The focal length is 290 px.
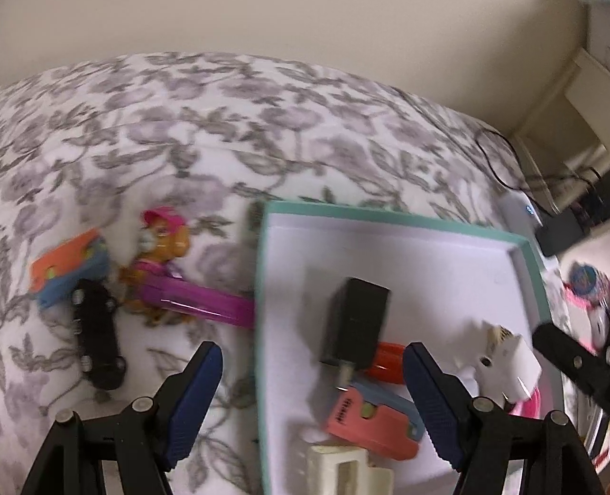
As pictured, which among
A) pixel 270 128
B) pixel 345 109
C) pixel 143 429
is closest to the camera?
pixel 143 429

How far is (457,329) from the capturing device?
0.22 meters

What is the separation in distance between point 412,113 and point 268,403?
403 mm

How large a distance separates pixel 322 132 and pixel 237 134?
0.09 metres

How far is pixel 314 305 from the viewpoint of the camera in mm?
204

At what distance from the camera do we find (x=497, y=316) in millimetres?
236

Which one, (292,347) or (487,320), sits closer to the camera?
(292,347)

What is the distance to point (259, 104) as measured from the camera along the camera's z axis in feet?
1.00

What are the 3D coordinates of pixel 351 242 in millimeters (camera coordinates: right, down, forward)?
(38, -5, 236)

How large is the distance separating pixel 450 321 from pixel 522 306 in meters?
0.12

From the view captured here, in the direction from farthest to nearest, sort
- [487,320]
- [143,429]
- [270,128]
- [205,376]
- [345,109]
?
[345,109] > [270,128] > [487,320] > [205,376] > [143,429]

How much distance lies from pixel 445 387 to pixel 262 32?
0.47m

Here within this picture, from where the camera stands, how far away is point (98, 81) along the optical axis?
0.29 metres

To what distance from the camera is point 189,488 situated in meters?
0.13

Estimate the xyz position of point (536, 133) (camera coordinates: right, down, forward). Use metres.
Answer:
(0.500, -0.263, 0.451)

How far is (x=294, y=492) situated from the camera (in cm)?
13.8

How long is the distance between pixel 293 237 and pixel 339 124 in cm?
16.7

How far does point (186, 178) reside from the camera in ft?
0.77

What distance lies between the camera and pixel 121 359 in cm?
15.5

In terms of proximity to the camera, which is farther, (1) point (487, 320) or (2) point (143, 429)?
(1) point (487, 320)

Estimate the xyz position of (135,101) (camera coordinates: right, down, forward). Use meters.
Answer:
(-0.203, -0.181, 0.278)

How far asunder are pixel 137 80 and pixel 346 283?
379 millimetres

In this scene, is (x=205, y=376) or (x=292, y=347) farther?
(x=292, y=347)
